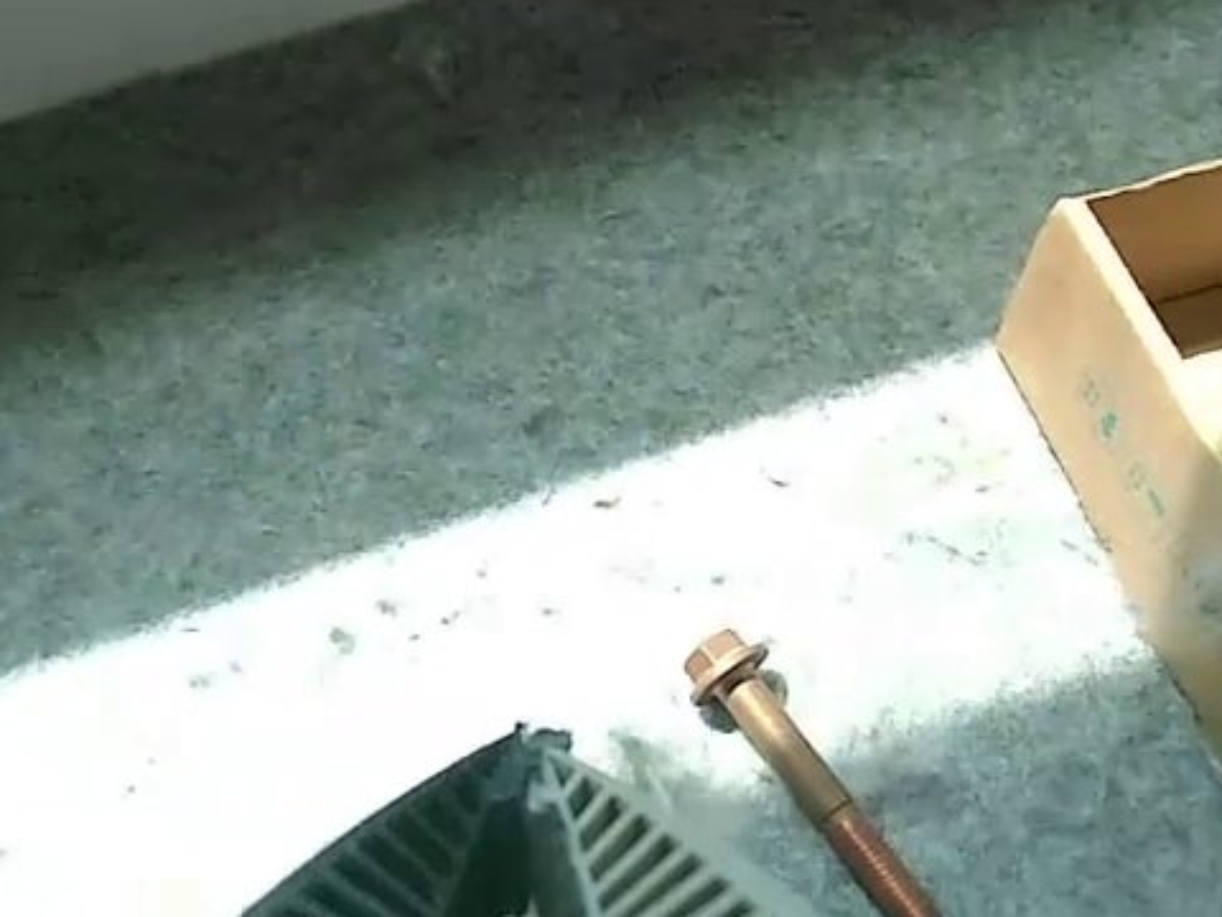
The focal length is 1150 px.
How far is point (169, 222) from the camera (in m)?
0.34
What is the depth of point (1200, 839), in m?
0.24
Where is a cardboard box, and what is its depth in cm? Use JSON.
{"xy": [1192, 314], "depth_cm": 30.2}
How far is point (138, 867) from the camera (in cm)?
25.0
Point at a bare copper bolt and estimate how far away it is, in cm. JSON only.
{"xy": [724, 668], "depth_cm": 24.5}
